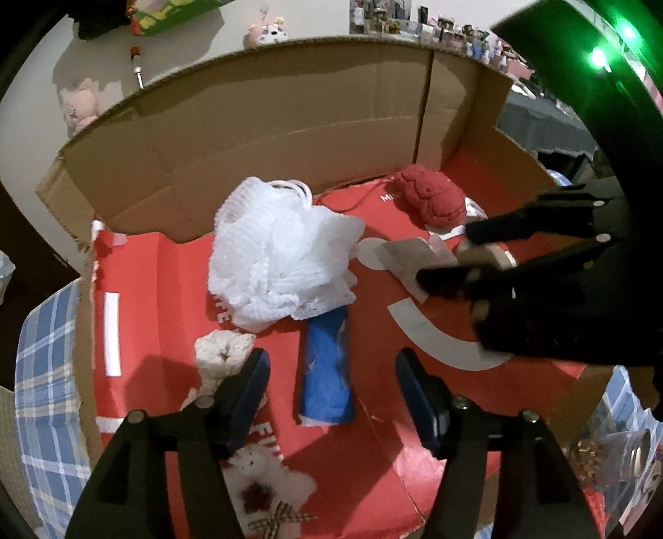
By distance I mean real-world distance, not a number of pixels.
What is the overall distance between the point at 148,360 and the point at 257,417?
0.079 m

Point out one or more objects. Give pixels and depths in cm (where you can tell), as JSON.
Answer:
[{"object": "cream knitted scrunchie", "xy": [224, 353], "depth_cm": 13.2}, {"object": "white mesh bath puff", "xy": [278, 253]}, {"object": "small white plush toy", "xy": [265, 481], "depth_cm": 10.5}, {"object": "cardboard box", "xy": [257, 137], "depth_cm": 15.1}, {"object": "blue rolled cloth", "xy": [327, 369], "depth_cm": 13.4}]

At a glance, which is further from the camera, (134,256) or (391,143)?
(391,143)

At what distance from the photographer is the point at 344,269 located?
0.128 meters

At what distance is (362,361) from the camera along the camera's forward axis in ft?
0.496

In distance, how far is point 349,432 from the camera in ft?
0.430

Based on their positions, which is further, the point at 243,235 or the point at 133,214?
the point at 133,214

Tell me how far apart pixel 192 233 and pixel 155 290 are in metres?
0.067

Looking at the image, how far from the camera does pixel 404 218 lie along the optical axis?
21.1 cm

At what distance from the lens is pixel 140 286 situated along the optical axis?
145 millimetres

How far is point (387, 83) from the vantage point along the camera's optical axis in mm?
144

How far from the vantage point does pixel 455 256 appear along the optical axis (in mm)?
188

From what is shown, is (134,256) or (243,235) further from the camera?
(134,256)

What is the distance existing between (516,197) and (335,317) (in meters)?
0.207

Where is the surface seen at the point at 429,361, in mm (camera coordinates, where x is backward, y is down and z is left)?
(-150, 47, -62)

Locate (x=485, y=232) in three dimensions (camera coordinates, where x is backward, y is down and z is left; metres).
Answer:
(-0.149, -0.038, -0.105)

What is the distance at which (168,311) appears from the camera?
0.497 ft

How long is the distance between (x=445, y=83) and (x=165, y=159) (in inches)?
9.10
